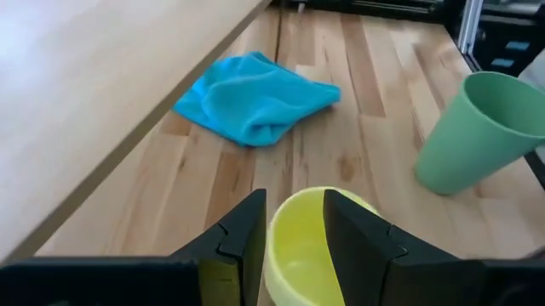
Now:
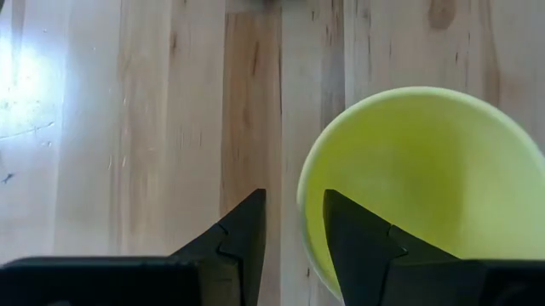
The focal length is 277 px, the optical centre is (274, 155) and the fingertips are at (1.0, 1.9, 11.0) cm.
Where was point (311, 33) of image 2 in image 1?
[272, 172]
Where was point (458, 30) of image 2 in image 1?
[356, 183]
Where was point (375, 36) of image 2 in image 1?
[311, 179]
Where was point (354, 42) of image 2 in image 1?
[298, 180]
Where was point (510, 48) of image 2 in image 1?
[384, 197]
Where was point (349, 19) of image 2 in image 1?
[296, 168]
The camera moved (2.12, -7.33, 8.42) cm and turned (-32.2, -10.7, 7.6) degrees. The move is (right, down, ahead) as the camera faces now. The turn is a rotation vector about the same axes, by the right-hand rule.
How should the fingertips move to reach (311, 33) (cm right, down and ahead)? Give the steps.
Match in image 1: (272, 172)
Lens distortion: small
With the camera's turn undone = (272, 172) rotated by (32.2, 10.7, -7.6) degrees = (320, -2)
Disparity in y = -2 - 33 = -35 px
Pixels from centre = -2 - 155 = -157 px
Depth = (focal length * move down - pixels from centre * move ahead) / disparity = (277 * (-7.33) - (-157) * 8.42) / (-35) = (-2030.41 - (-1321.94)) / (-35) = -708.47 / (-35) = 20.2 cm
Right of the camera = (x - centre x) * depth / focal length = (311 - 274) * 20.2 / 277 = 2.7 cm
Down from the camera = (y - centre y) * depth / focal length = (33 - 155) * 20.2 / 277 = -8.9 cm
Offset = (right, down, depth) - fingertips = (2.7, -8.9, 20.2) - (1.0, 1.9, 11.0) = (1.7, -10.8, 9.2) cm
Would closing now pinch that exact spot? no
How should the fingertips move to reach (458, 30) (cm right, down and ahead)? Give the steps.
Match in image 1: (356, 183)
Lens distortion: small
With the camera's turn undone = (356, 183) rotated by (32.2, 10.7, -7.6) degrees = (425, -6)
Disparity in y = -6 - 30 = -36 px
Pixels from centre = -6 - 155 = -161 px
Depth = (focal length * move down - pixels from centre * move ahead) / disparity = (277 * (-7.33) - (-161) * 8.42) / (-36) = (-2030.41 - (-1355.62)) / (-36) = -674.79 / (-36) = 18.7 cm
Right of the camera ≈ 12.6 cm
Down from the camera ≈ -8.5 cm
Offset = (right, down, depth) - fingertips = (12.6, -8.5, 18.7) - (1.0, 1.9, 11.0) = (11.6, -10.4, 7.7) cm
Would closing now pinch that exact spot? no
